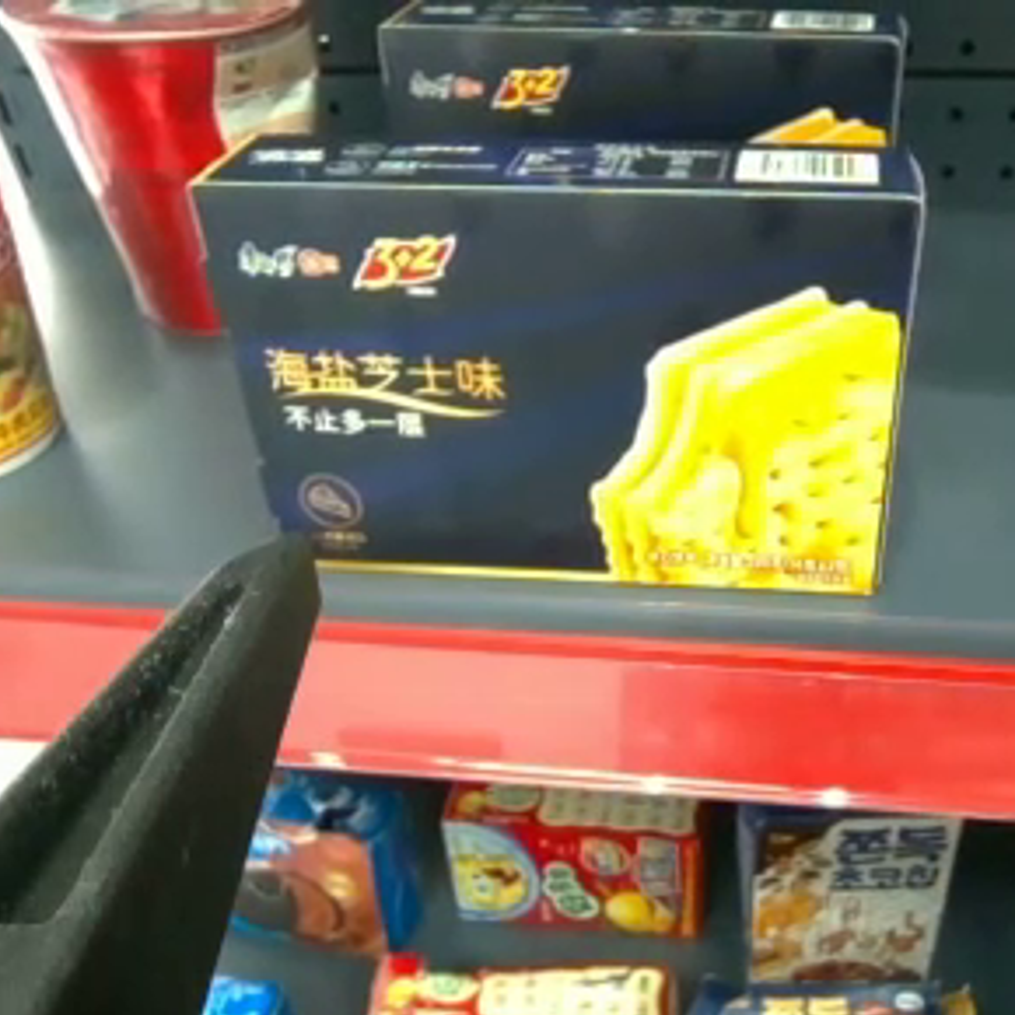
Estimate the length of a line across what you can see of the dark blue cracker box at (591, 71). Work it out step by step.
True size: about 16.9 cm
Endpoints: (382, 68), (900, 76)
Size in the image = sqrt((900 - 382)^2 + (76 - 68)^2) = 518 px
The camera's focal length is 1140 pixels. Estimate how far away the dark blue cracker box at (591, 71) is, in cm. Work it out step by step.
Distance = focal length * true size / size in the image = 1140 * 16.9 / 518 = 37.2 cm
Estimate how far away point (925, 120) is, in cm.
53.1
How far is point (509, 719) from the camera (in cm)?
32.8
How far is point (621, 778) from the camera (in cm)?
33.5
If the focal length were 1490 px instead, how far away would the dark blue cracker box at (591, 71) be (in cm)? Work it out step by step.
Distance = focal length * true size / size in the image = 1490 * 16.9 / 518 = 48.6 cm
